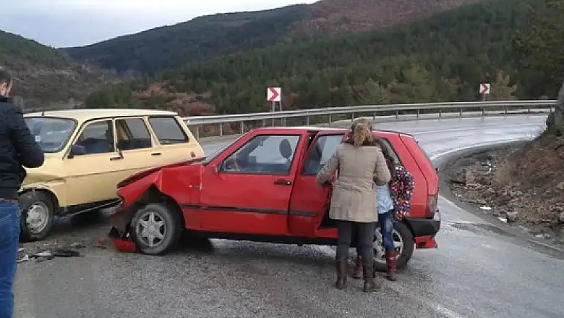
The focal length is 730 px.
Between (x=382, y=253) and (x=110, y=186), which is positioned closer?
(x=382, y=253)

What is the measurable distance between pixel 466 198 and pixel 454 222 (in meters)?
3.36

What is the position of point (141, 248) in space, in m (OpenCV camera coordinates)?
(-1.59, 1.02, 8.27)

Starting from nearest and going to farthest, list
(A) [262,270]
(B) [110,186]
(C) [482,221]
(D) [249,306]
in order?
1. (D) [249,306]
2. (A) [262,270]
3. (B) [110,186]
4. (C) [482,221]

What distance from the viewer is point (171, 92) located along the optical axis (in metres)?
76.6

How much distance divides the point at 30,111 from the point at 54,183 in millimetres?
2339

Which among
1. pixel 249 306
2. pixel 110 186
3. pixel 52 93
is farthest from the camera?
pixel 52 93

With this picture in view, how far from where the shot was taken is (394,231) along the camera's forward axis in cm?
779

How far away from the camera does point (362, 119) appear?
7.25 metres

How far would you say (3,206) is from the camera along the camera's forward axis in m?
4.80

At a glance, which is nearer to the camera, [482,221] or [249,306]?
[249,306]

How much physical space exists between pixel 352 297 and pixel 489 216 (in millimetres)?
6531

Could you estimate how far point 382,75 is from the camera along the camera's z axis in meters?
62.8

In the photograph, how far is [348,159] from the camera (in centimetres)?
704

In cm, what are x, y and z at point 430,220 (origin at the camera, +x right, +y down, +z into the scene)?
(158, 65, 780)

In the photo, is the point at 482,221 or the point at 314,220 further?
the point at 482,221

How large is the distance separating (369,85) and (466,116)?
13.6 m

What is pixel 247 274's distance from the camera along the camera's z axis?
7503 mm

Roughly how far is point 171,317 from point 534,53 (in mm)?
26852

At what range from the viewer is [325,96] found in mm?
60691

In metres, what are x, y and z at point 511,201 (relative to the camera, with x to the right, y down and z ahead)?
(4.24, 0.79, 13.56)

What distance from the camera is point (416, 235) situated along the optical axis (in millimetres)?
7797

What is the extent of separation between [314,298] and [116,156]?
4.28m
